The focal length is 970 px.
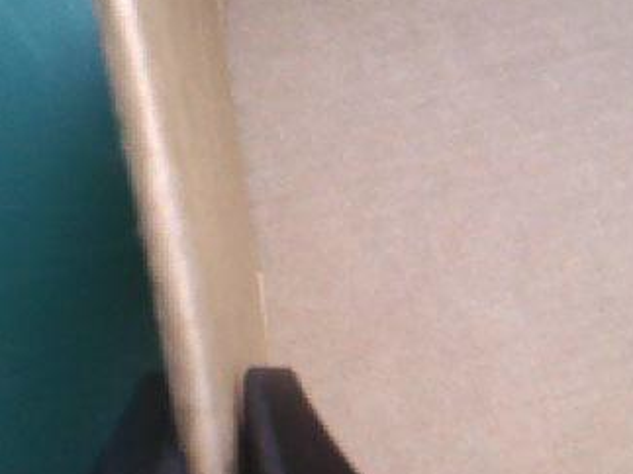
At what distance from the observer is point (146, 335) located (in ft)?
0.65

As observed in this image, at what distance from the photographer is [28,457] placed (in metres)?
0.20

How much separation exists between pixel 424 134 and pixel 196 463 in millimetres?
89

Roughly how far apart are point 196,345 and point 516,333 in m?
0.09

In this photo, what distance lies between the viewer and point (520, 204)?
174 millimetres

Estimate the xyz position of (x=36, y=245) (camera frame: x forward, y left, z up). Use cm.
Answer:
(19.1, 5.6, -0.2)

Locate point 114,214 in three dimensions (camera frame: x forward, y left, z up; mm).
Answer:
(192, 41, 4)

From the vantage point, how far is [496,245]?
0.17 metres

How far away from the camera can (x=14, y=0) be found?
0.18m

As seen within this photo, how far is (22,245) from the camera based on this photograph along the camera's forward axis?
0.625 feet

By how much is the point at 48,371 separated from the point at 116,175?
0.140 ft

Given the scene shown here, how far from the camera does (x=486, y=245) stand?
0.571ft

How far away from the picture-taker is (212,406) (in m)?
0.10

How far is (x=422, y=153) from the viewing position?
0.561ft

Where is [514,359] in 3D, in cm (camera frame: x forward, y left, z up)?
(17.7, -3.4, -2.1)
